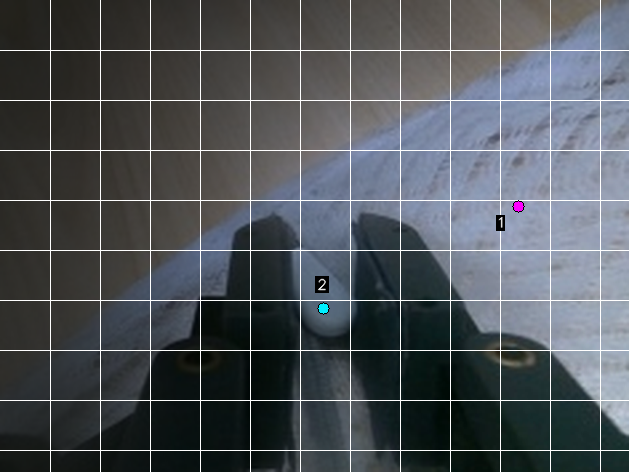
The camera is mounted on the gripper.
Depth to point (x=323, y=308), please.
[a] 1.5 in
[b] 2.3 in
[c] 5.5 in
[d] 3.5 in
d
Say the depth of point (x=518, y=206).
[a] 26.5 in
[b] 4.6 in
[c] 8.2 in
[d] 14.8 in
b
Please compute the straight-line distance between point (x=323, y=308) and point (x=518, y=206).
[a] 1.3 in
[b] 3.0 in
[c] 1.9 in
c
